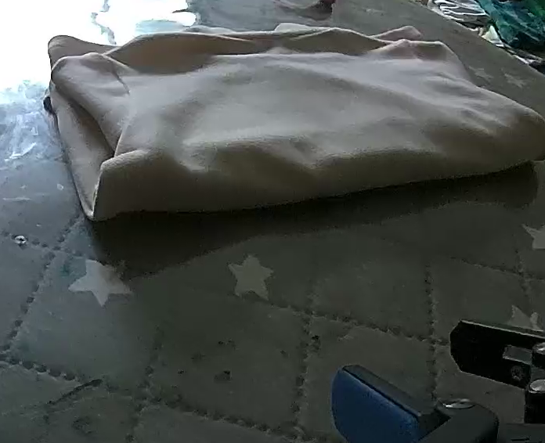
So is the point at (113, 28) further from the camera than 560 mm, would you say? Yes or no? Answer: no
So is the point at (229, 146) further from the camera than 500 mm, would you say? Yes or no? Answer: no
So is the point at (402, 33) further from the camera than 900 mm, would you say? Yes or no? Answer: no
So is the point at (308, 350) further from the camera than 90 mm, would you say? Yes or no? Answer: yes
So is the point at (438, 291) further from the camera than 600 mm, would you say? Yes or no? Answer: no
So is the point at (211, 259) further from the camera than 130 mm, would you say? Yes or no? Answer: yes
